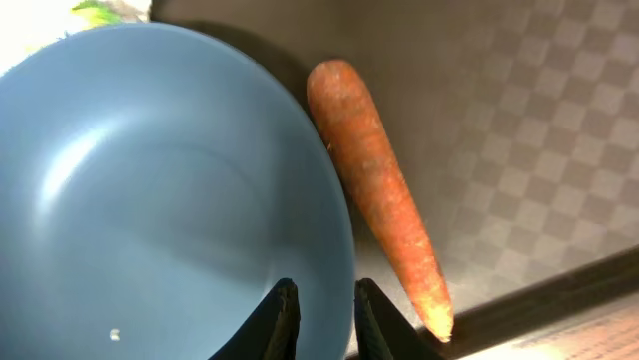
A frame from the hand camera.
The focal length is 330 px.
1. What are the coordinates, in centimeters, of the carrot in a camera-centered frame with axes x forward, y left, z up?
13.8, -0.8, 3.4
